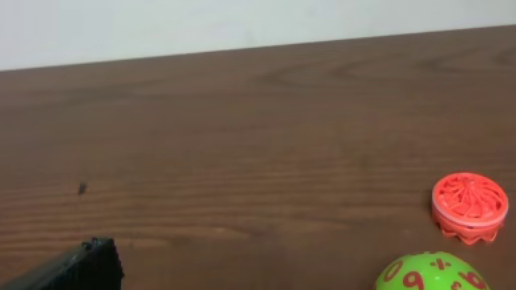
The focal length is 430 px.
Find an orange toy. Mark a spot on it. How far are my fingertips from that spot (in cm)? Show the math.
Where the fingertips would meet: at (313, 261), depth ≈ 9.5 cm
Orange toy: at (468, 198), depth ≈ 30.4 cm
Forward = object depth - fingertip depth = 30.4 - 9.5 = 20.9 cm
Right of the fingertips ≈ 10.8 cm
Down from the fingertips ≈ 3.0 cm
Total distance = √(forward² + right² + down²) = √(20.9² + 10.8² + 3.0²) = 23.7 cm
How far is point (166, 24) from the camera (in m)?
0.582
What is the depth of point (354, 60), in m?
0.557
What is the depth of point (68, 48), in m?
0.593
